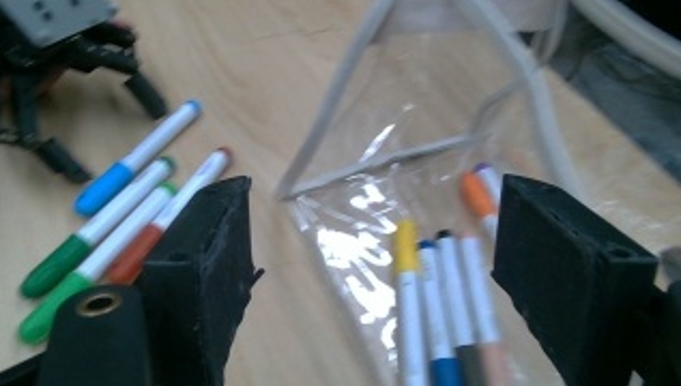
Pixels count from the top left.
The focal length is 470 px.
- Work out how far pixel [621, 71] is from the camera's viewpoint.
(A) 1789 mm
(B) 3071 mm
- (A)
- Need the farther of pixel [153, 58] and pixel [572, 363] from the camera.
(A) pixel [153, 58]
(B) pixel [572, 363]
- (A)
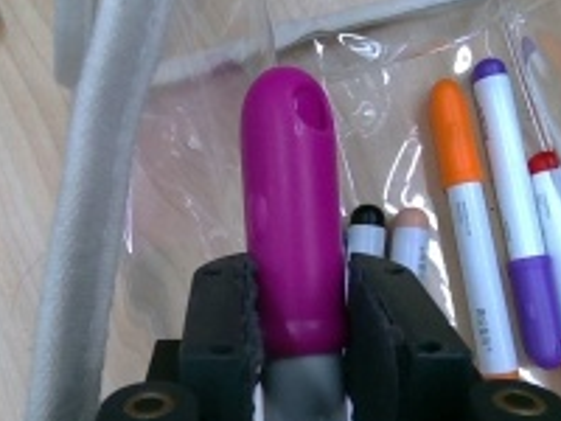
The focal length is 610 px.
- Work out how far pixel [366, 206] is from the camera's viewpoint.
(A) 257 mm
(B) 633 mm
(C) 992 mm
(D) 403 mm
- (A)
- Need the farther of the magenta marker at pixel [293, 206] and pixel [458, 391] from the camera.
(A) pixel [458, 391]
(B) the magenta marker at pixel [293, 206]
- (B)
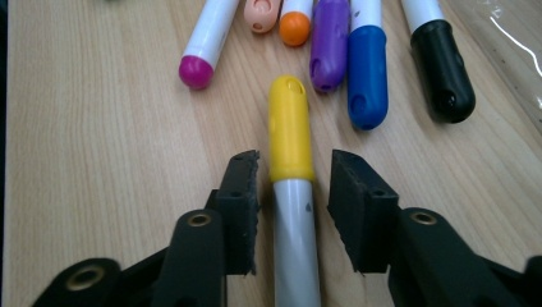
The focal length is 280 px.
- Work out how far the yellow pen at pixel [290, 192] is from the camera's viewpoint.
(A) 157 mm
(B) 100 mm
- (B)
